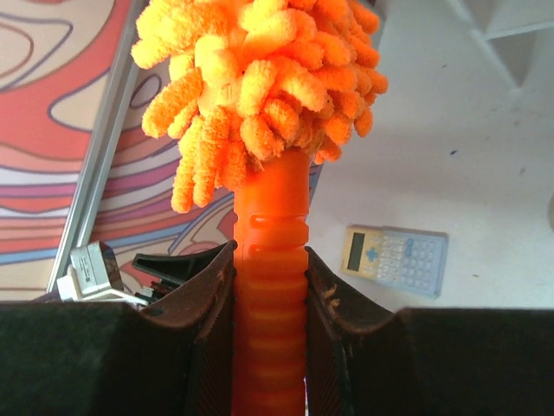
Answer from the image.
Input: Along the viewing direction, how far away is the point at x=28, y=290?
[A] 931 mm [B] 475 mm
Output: B
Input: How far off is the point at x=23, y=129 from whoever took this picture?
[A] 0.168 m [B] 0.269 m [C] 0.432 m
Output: C
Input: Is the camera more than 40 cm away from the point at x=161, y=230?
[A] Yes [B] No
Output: A
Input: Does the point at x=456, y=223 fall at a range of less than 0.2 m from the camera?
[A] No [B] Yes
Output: A
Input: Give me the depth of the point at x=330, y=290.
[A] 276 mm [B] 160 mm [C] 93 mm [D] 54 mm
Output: C
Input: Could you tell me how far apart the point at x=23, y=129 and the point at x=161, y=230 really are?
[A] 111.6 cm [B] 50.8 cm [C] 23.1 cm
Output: C
